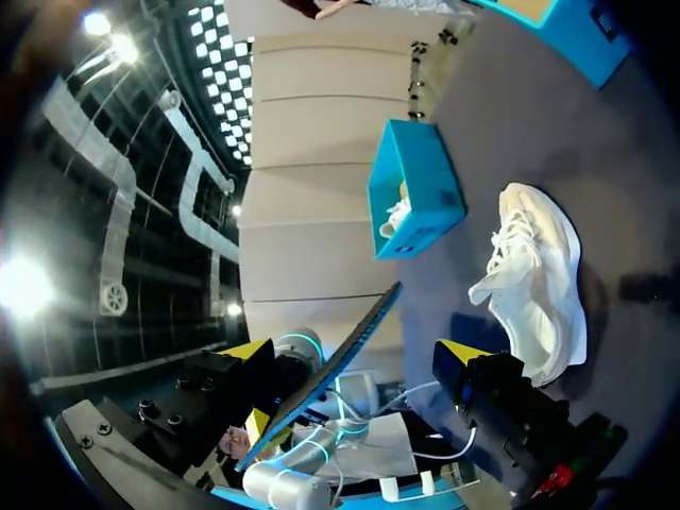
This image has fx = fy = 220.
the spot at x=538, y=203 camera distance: 0.22 m.
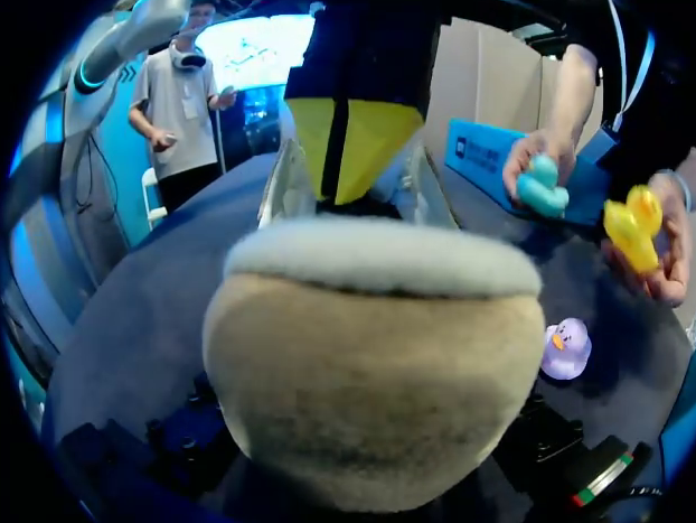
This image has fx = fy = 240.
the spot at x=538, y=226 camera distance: 0.29 m.
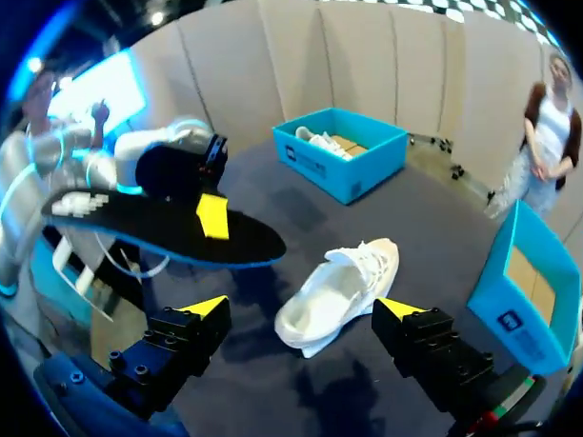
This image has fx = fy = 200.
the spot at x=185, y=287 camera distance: 0.45 m.
